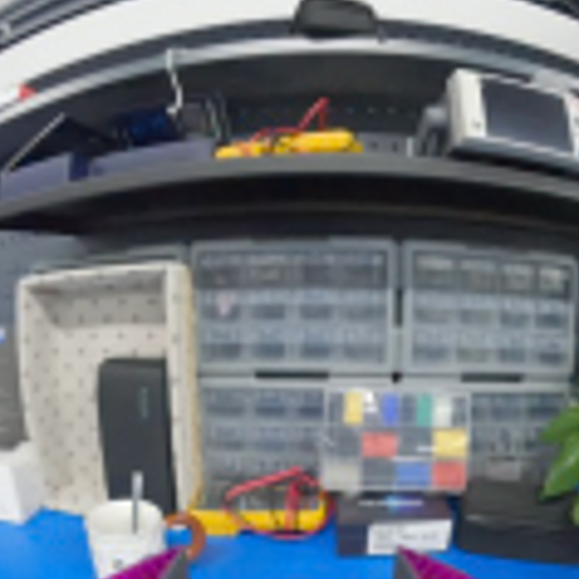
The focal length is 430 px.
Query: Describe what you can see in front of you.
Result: I see a blue work surface with a mug, a pale fabric-lined bin holding a black object, a clear case of colourful pieces, stacked drawer organisers and a green plant, below a dark shelf holding yellow items with red leads and a device with a screen.
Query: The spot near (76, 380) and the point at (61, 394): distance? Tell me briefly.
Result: Somewhere around 39 millimetres.
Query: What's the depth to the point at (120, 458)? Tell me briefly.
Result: Estimated at 503 millimetres.
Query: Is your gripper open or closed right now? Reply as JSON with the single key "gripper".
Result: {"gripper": "open"}
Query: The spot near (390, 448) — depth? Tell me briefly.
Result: Estimated at 506 millimetres.
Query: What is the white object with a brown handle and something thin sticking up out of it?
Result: It is a white mug with what looks like a spoon or stirrer in it.
